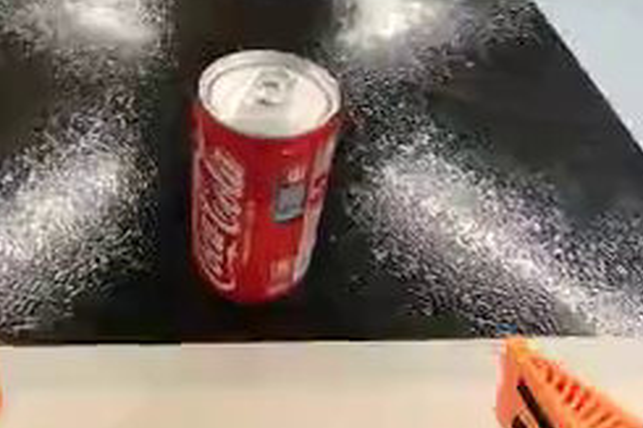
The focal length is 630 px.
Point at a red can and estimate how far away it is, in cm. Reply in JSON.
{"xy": [266, 106], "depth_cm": 23.9}
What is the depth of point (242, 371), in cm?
27.6
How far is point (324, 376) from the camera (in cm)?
27.7
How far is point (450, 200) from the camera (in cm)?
36.1
